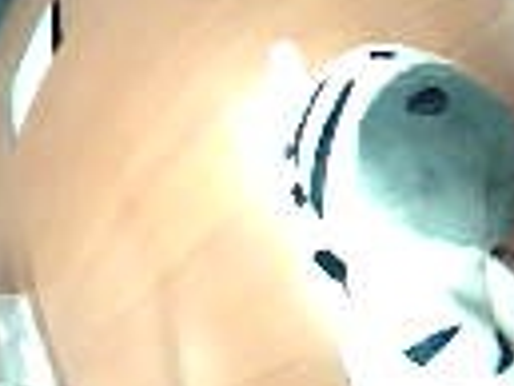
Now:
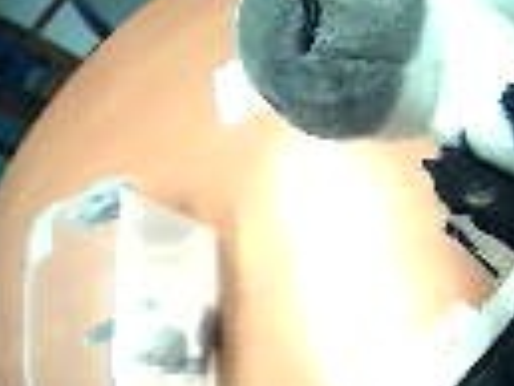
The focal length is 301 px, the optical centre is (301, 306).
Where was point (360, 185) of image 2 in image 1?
[111, 162]
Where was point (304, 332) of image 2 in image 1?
out of view
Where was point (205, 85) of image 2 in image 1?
[8, 102]
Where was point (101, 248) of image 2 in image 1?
out of view
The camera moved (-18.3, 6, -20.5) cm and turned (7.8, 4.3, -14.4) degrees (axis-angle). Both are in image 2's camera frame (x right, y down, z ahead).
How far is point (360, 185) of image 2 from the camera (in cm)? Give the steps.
Same point in image 1: (111, 162)
Lens distortion: too large to triangulate
Depth ≈ 36.7 cm
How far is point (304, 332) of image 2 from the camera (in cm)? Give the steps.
Same point in image 1: out of view, so can't triangulate
Depth ≈ 39.1 cm
